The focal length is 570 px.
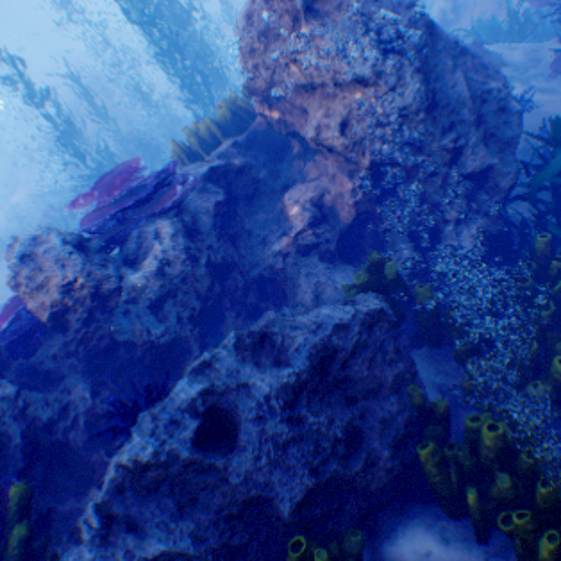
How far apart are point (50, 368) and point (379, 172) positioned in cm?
419

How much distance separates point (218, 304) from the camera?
689 cm

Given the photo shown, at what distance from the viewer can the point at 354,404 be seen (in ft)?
14.0

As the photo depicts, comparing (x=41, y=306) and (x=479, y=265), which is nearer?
(x=41, y=306)

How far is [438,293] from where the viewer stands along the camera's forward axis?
20.2 feet

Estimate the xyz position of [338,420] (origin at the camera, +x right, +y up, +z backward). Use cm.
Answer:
(42, -100, -416)

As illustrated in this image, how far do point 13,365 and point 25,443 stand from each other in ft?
3.81

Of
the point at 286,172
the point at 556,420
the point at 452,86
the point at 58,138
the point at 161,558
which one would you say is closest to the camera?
the point at 161,558

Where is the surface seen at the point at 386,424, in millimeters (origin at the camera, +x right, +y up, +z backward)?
(784, -1050, -4271)

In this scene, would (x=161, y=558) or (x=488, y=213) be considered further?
(x=488, y=213)

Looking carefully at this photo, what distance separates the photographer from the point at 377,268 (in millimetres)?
5667

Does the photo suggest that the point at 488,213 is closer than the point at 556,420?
No

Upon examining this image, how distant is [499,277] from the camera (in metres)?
5.57

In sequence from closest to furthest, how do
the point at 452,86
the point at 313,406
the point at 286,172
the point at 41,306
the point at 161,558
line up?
the point at 161,558, the point at 313,406, the point at 41,306, the point at 452,86, the point at 286,172

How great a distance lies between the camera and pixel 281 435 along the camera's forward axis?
4.00 m

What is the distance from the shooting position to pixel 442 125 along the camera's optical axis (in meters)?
5.98

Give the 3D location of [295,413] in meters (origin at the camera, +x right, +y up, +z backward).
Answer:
(0.11, -0.92, -4.06)

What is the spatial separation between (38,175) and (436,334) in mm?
30177

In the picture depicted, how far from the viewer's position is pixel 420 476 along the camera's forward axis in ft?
14.9

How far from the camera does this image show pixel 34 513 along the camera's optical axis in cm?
459

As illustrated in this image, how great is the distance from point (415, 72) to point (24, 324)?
4.88 m

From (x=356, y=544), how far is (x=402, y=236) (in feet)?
12.3

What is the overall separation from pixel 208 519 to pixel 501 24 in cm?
1557
